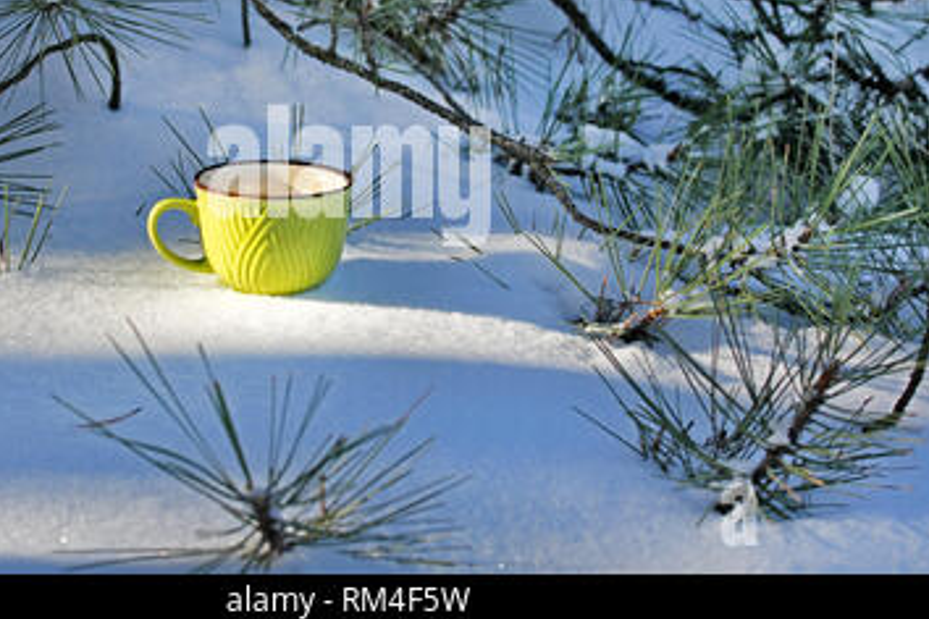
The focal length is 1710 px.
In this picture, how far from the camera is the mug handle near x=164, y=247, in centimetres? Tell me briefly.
Depth: 105.8 centimeters.

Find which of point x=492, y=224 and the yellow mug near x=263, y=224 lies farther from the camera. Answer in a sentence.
Point x=492, y=224 is the more distant one.

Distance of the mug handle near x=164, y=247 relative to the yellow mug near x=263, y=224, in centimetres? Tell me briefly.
Roughly 8.1 centimeters in a straight line.

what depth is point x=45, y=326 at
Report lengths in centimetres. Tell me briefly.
98.8 centimeters, roughly.

